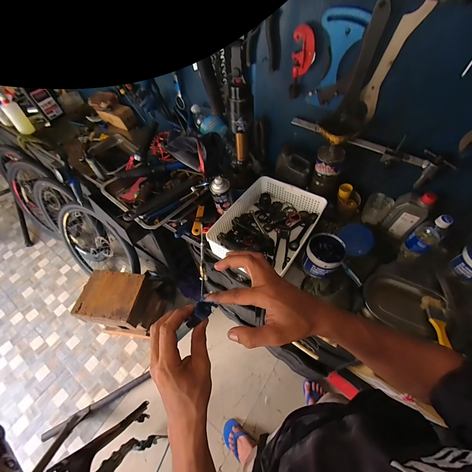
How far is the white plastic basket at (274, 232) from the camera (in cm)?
71.4
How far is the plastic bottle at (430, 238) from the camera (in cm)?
63.0
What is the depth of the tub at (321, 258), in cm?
65.0
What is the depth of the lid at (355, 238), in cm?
71.9
